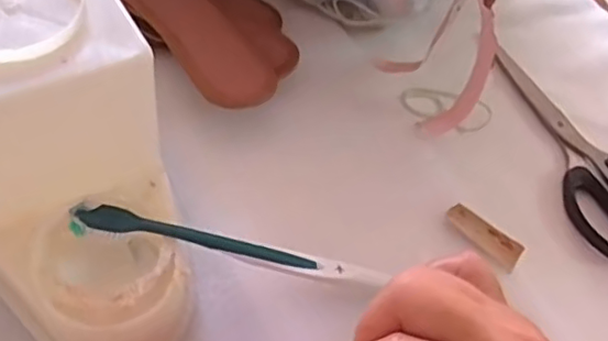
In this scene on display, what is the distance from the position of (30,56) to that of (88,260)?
0.10 meters

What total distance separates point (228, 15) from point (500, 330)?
0.28 meters

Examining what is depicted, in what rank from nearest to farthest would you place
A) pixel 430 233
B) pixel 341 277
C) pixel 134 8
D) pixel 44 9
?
1. pixel 44 9
2. pixel 341 277
3. pixel 430 233
4. pixel 134 8

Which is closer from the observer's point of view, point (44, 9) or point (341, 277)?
point (44, 9)

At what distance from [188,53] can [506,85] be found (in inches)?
9.17

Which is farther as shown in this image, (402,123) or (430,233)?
(402,123)

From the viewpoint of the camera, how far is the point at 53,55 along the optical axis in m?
0.26

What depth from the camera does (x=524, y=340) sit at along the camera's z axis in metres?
0.24

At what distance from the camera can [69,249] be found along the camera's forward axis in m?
0.29

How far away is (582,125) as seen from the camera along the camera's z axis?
462mm

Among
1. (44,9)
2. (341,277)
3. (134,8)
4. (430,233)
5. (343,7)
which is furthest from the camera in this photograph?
(343,7)

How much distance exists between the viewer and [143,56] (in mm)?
274

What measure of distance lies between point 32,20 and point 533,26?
1.274 feet

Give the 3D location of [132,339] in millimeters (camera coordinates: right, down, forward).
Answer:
(-84, 83, 297)

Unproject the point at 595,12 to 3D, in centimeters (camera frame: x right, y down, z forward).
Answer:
(23.5, -12.7, 55.0)

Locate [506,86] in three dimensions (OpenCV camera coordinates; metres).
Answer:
(0.145, -0.060, 0.479)

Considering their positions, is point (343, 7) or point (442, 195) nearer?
point (442, 195)

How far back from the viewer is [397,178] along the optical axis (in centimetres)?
40.8

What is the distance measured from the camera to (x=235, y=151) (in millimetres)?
401

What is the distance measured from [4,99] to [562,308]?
31.1 cm

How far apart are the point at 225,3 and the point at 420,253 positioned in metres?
0.22

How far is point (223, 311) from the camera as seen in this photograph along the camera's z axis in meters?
0.32

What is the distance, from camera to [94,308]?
0.27 metres
